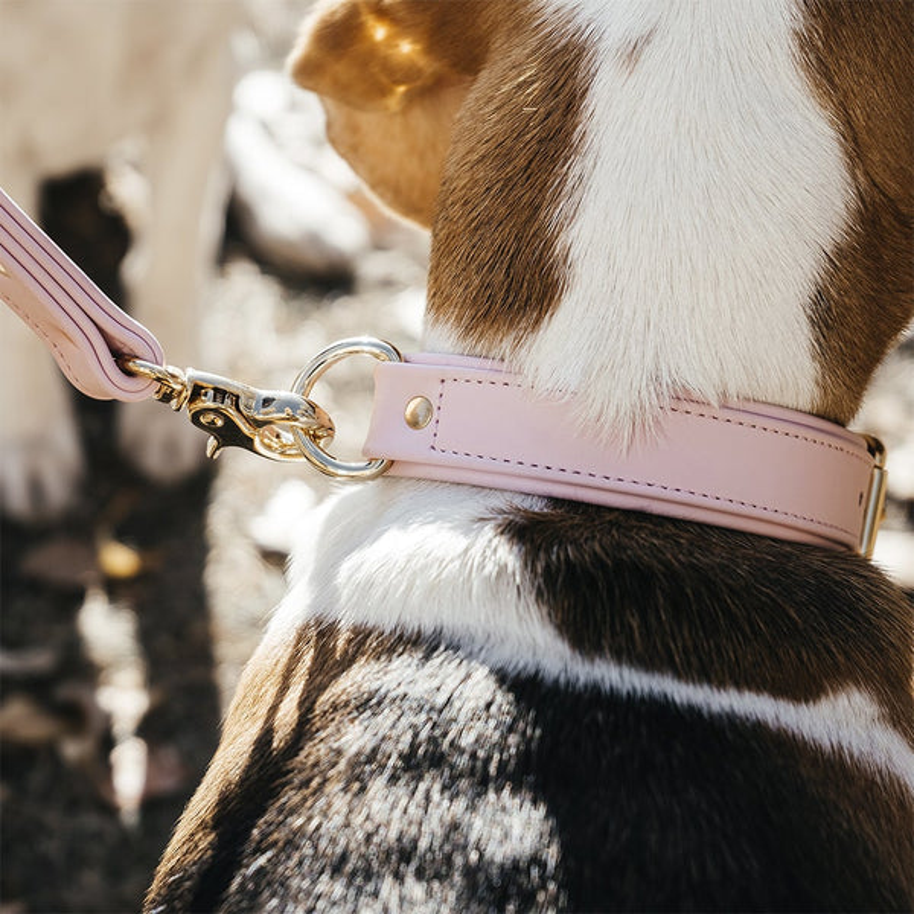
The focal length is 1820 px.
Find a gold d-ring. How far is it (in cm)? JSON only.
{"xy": [305, 392], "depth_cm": 44.8}
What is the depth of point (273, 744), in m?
0.396
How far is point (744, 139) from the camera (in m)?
0.395
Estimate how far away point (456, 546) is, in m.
0.397
